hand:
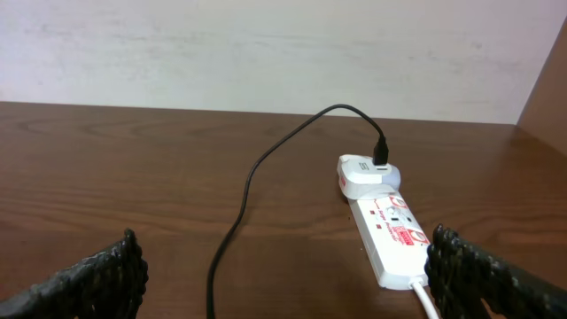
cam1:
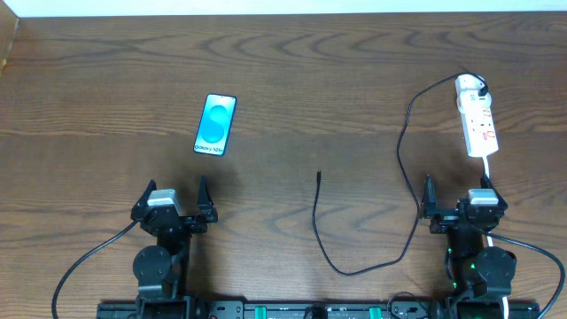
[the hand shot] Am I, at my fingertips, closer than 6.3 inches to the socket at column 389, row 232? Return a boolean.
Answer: False
